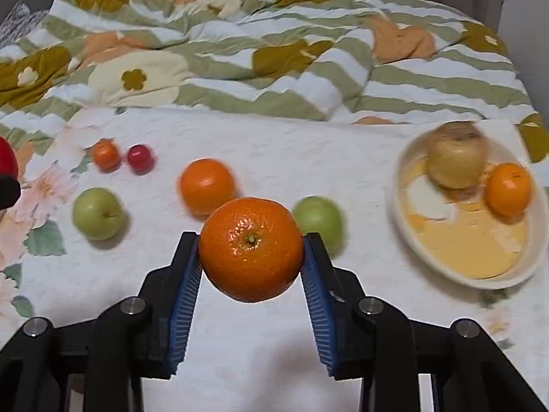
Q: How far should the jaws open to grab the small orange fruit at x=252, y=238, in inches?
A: 1.4 in.
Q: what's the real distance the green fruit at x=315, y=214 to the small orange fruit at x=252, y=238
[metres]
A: 0.178 m.
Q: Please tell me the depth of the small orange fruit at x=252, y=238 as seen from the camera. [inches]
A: 4.0 in.
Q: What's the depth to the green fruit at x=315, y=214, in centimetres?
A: 27.0 cm.
